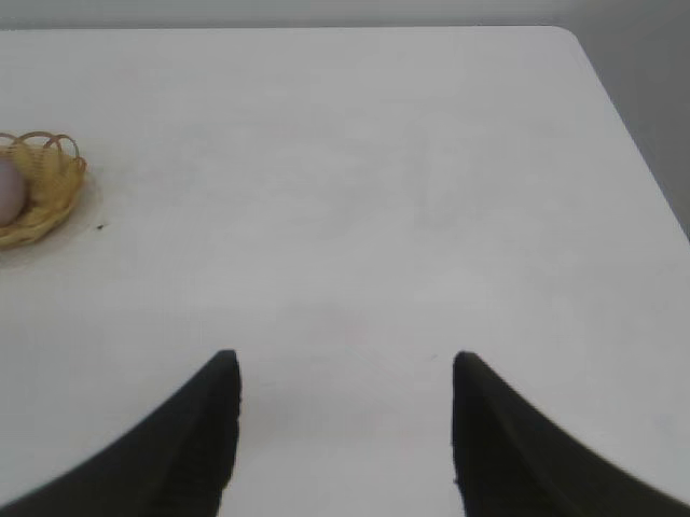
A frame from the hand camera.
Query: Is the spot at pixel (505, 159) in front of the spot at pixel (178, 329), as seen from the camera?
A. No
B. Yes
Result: A
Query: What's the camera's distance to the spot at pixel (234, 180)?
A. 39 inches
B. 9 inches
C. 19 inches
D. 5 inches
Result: C
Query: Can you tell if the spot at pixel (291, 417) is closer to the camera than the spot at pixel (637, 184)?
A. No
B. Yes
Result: B
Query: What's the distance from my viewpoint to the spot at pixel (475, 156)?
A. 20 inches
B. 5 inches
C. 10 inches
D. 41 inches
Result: A
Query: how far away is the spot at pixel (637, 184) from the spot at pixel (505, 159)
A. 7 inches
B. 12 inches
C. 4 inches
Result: C
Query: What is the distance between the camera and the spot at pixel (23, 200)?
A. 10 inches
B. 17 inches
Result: B
